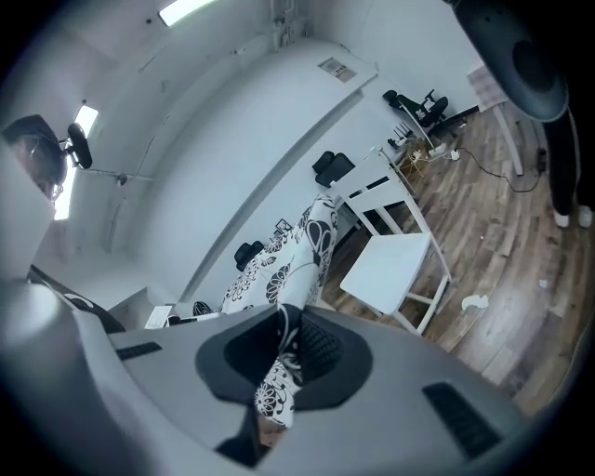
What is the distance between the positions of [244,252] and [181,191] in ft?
2.919

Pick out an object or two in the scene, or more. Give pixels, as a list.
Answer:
- cushion [296, 260]

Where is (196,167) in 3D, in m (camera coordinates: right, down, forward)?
(-0.985, -0.689, 1.142)

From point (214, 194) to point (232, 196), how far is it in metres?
0.187

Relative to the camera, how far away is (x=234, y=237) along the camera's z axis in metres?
1.386

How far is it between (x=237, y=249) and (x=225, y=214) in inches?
15.16

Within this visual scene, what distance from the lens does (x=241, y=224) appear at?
54.59 inches

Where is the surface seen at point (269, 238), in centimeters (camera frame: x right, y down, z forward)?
(-29.2, 1.4, 150.8)

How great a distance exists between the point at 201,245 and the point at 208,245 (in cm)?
7.8

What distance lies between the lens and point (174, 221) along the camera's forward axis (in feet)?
3.741

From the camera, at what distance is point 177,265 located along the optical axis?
1.200 meters

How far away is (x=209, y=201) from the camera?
1244 mm

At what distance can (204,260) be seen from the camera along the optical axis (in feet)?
4.282

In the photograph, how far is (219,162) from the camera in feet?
3.991

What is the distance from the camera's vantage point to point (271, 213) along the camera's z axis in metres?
1.480
